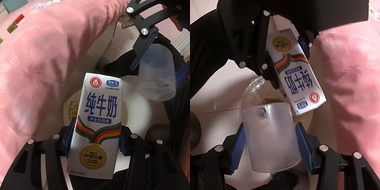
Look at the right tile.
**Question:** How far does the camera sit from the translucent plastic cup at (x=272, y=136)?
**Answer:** It's about 9 centimetres away.

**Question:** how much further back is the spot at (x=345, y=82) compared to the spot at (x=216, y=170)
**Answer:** About 12 centimetres further away.

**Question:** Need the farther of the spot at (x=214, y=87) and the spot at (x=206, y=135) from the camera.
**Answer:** the spot at (x=214, y=87)

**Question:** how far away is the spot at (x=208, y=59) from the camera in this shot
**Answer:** Around 26 centimetres.

